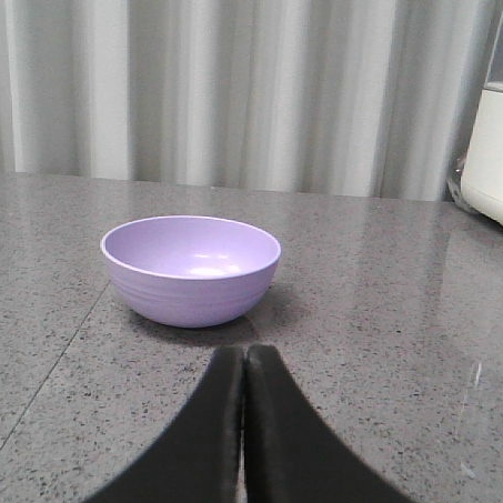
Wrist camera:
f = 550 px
Q: I need to line up with the bowl. How far sideways (centimetres)?
A: 1.0 left
Q: How much does the wrist need to advance for the fingertips to be even with the bowl (centimetres)?
A: 32.9
